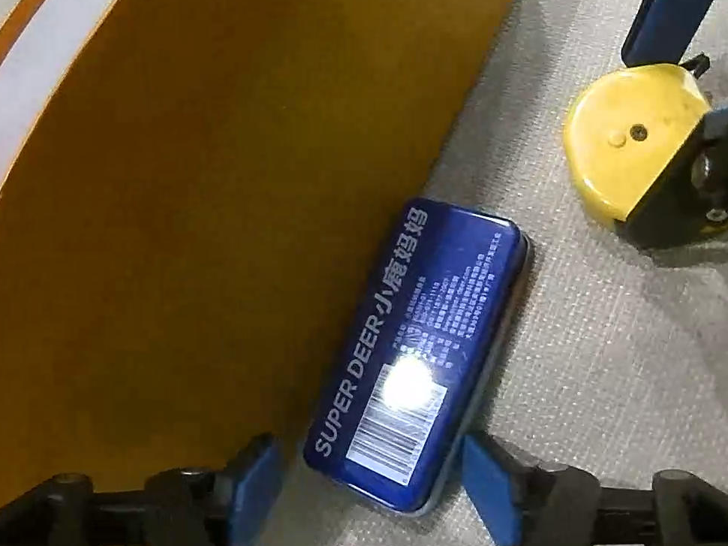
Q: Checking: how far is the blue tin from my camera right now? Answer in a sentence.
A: That's 14.4 centimetres.
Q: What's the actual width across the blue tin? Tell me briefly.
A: About 4.1 centimetres.
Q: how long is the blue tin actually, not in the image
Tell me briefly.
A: close to 8.2 centimetres
